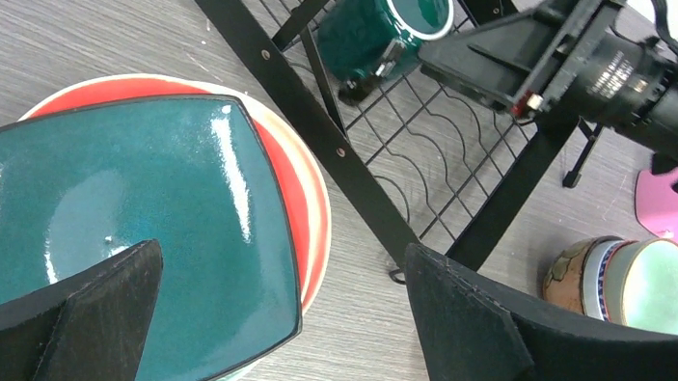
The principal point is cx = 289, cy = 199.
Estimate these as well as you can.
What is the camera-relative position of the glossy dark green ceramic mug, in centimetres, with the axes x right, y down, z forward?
7.7, -13.6, 30.6
